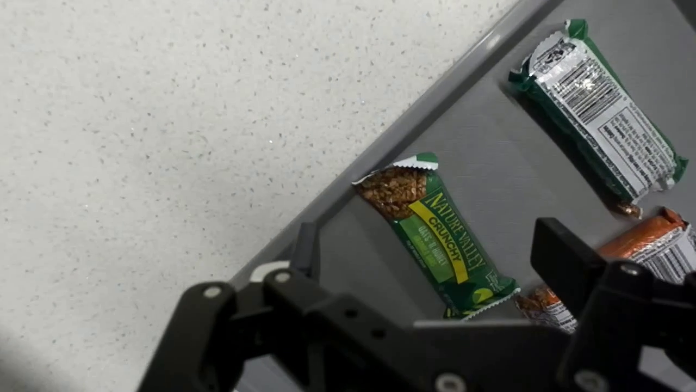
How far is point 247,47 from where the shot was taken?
25.5cm

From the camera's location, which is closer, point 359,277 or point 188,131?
point 188,131

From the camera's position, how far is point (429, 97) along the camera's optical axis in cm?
24.3

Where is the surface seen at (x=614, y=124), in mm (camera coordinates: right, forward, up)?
(154, 233, 39)

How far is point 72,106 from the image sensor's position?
26.8 centimetres

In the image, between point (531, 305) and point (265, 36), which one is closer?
point (265, 36)

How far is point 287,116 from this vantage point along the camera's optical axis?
0.266 meters

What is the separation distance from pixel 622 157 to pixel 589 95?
1.74 inches

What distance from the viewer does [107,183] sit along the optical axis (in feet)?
0.924

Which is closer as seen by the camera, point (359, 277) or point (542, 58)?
point (542, 58)

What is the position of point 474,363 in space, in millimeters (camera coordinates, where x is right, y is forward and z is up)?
(26, 82, -36)

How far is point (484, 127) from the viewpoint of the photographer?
26.2cm

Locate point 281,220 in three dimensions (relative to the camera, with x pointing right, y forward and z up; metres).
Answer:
(-0.051, 0.286, -0.021)

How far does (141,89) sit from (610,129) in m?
0.295

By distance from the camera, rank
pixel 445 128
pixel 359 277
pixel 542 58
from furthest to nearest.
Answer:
pixel 359 277, pixel 445 128, pixel 542 58

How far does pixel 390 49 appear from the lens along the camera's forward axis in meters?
0.253

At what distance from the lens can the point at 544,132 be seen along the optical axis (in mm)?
262

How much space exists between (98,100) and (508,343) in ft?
0.943

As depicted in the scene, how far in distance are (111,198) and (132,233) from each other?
2.9 cm

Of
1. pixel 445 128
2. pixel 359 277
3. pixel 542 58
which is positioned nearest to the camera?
pixel 542 58

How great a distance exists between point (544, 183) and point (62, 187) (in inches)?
13.29

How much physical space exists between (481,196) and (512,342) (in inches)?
7.71

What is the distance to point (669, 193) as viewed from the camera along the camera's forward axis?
271 mm
